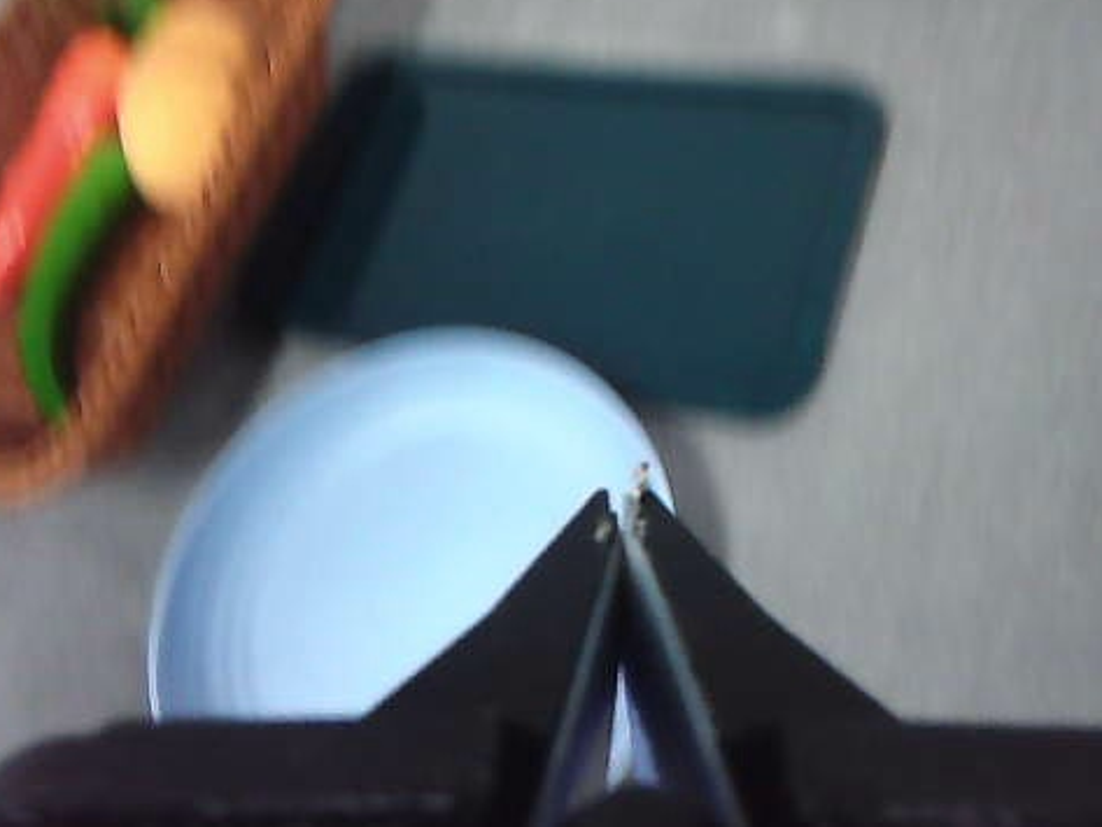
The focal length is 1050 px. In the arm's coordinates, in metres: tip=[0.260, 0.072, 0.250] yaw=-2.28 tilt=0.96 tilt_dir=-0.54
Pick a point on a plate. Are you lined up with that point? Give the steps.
Plate: pixel (359, 532)
Going straight down, the gripper lands at: (795, 801)
Error right in the image ~ -0.164 m
Error up in the image ~ 0.102 m
Image right, in the arm's axes = (cos(yaw), sin(yaw)) = (cos(-2.28), sin(-2.28)) = (-0.651, -0.759)
Image up, in the arm's axes = (-sin(yaw), cos(yaw)) = (0.759, -0.651)
Move = error right * image right + error up * image up = -0.164 * (-0.651, -0.759) + 0.102 * (0.759, -0.651) = (0.184, 0.058) m
New position = tip + move = (0.260, 0.072) + (0.184, 0.058) = (0.444, 0.130) m
Length of the move = sqrt(0.184**2 + 0.058**2) = 0.193 m
Lined up (within 0.02 m)? 0.193 >= 0.02, so no
